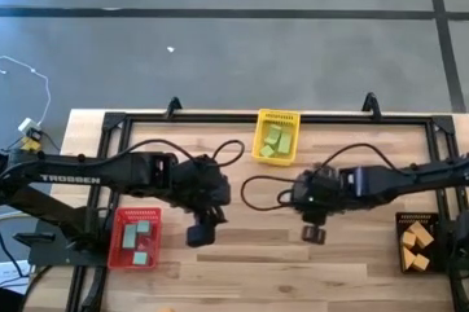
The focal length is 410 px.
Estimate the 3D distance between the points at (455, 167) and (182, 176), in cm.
47.2
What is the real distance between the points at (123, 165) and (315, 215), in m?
0.425
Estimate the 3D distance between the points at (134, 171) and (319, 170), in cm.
40.8
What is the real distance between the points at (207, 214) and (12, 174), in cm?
35.2
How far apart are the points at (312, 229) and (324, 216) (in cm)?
5.2
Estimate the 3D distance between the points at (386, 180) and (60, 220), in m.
0.649
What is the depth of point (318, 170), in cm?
93.0
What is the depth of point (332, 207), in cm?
85.2
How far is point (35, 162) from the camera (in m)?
0.669
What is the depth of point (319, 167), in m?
0.930
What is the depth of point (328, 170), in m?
0.939
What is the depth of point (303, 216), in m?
0.928
